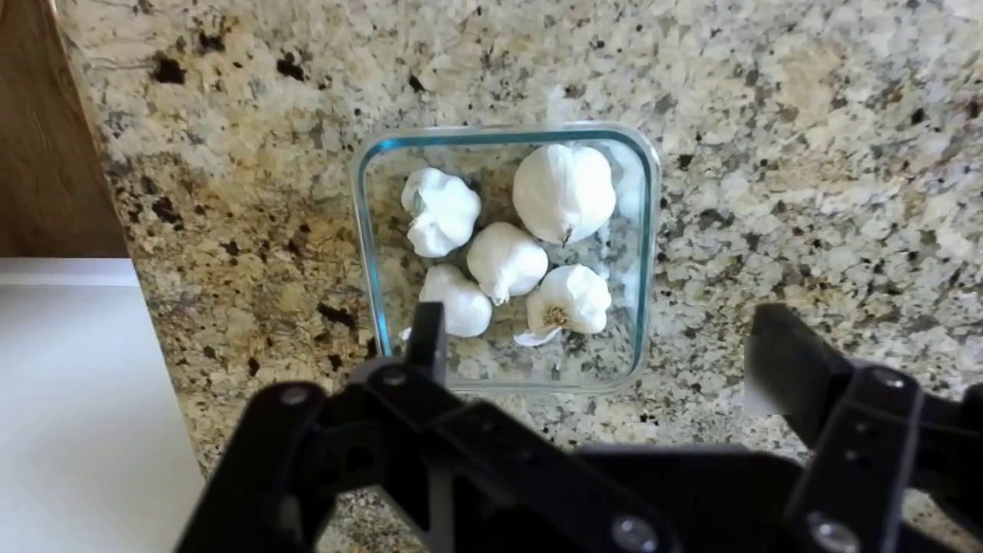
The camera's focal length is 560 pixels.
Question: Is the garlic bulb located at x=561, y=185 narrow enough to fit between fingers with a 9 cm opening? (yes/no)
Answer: Yes

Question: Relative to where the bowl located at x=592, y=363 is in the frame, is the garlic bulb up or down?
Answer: up

